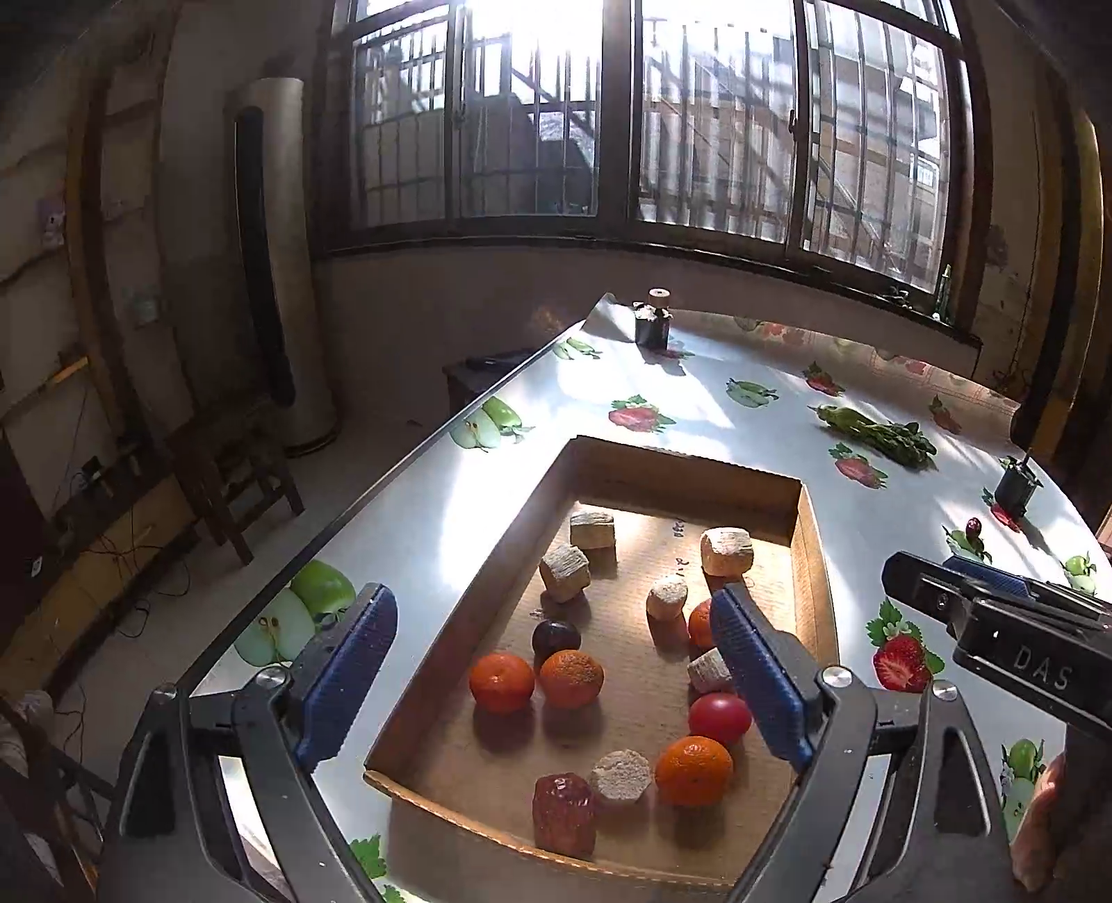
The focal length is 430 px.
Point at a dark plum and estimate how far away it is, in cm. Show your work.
Location: (556, 636)
Opposite edges: (532, 647), (575, 628)
Size in the image = √((575 − 532)² + (647 − 628)²) = 47 px
Actual size ≈ 2.6 cm
Depth = focal length × actual size ÷ size in the image = 430 × 2.6 ÷ 47 = 23.8 cm
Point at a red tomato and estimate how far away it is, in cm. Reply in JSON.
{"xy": [719, 717], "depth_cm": 16.8}
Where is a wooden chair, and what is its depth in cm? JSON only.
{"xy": [230, 473], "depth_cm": 146.6}
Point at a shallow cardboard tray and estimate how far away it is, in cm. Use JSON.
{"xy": [813, 548], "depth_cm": 25.7}
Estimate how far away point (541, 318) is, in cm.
144.0
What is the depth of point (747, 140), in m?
0.982
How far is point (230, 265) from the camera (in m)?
1.197
